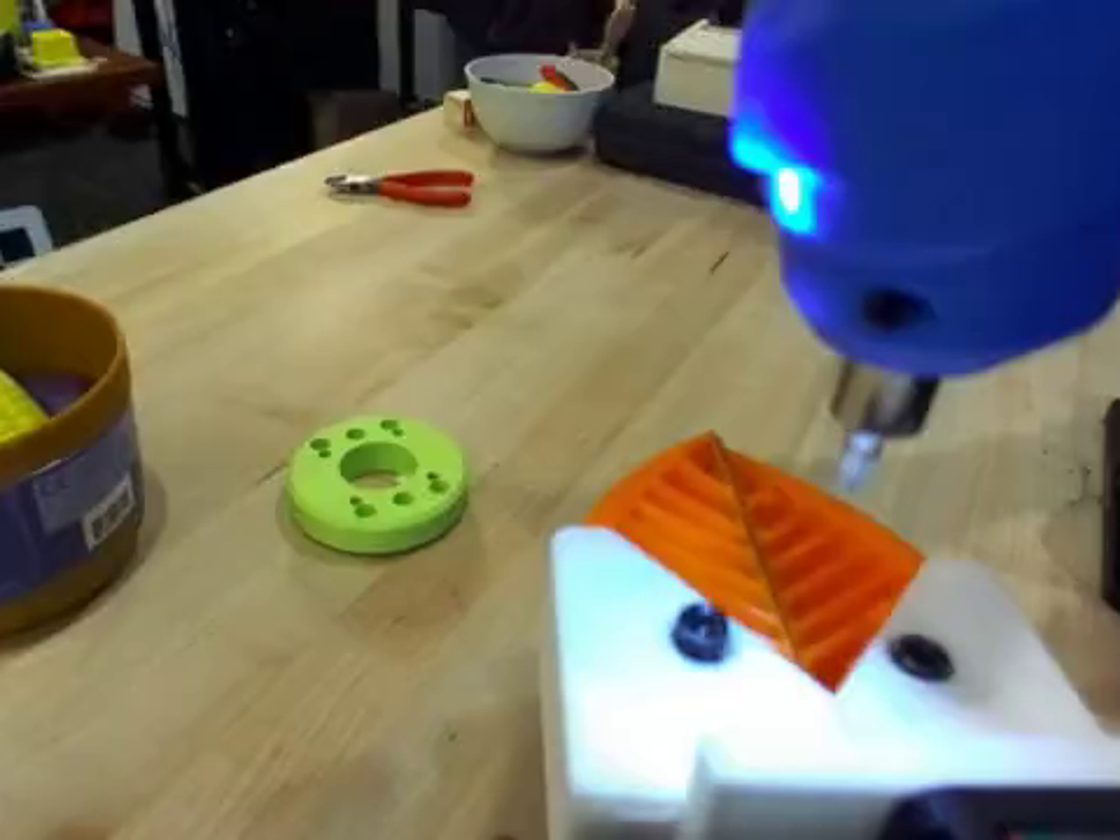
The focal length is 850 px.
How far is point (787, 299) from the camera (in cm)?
63.3
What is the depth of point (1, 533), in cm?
31.0
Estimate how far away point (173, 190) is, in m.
2.784
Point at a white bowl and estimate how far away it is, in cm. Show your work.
Location: (530, 120)
Edges: (474, 102), (598, 102)
Apparent span = 598 - 474 = 124 px
True span: about 12.1 cm
Depth = focal length * true span / apparent span = 850 * 12.1 / 124 = 82.9 cm
